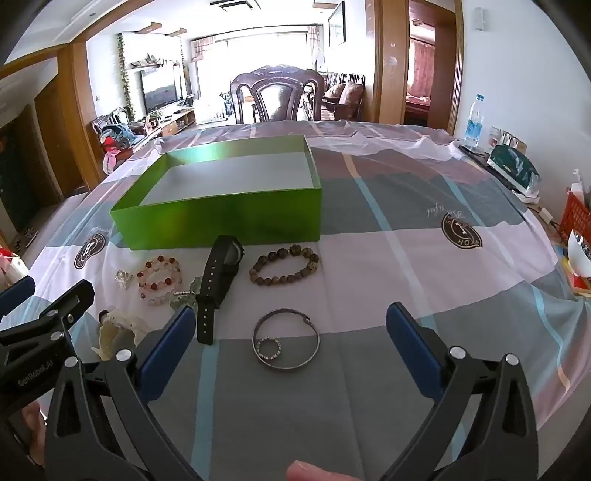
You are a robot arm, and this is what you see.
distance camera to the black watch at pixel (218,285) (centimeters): 20
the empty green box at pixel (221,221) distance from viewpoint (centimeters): 25
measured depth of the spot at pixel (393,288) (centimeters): 22
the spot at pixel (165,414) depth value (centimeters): 13
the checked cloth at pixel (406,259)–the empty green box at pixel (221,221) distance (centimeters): 22
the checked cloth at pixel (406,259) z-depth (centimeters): 25
